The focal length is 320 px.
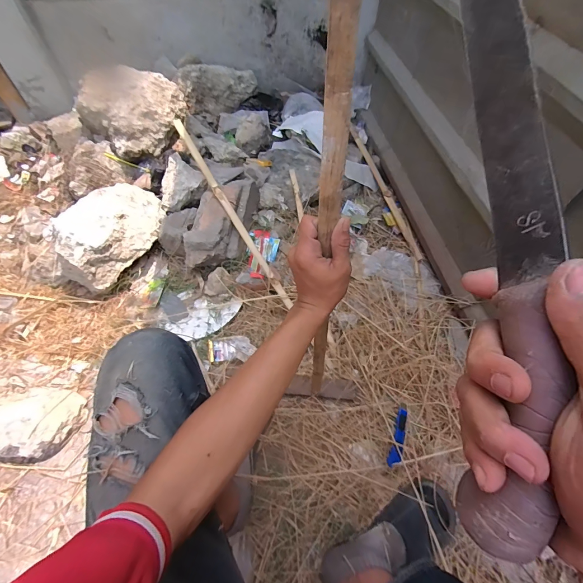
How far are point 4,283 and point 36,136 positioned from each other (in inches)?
28.34

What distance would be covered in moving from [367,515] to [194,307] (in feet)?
2.354

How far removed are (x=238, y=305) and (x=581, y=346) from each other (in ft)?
3.009

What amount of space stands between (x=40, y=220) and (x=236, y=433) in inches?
48.55

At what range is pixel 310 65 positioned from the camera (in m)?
1.397

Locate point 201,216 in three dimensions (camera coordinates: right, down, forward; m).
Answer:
(-0.288, -0.240, 1.008)

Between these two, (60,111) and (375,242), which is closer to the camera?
(375,242)

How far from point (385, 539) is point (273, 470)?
27.5 centimetres

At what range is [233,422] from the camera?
0.348 metres

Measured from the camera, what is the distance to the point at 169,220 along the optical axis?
100.0cm

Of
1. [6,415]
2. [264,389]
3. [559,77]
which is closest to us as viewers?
[264,389]

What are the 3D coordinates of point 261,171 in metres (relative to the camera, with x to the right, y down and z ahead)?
(-0.110, -0.441, 1.164)

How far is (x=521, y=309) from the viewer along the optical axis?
146mm

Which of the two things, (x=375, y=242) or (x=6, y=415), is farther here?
(x=375, y=242)

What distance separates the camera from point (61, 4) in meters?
1.142

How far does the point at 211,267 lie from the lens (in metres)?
1.032

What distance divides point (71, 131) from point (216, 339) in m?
1.039

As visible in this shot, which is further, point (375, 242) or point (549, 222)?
point (375, 242)

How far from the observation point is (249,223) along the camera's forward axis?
107.8 centimetres

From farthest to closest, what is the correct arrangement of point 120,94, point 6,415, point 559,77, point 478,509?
point 120,94, point 6,415, point 559,77, point 478,509

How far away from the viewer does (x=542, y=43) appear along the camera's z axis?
1.974 ft

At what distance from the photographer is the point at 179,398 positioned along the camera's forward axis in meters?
0.415

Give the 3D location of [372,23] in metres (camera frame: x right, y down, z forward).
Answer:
(0.314, -1.041, 1.228)
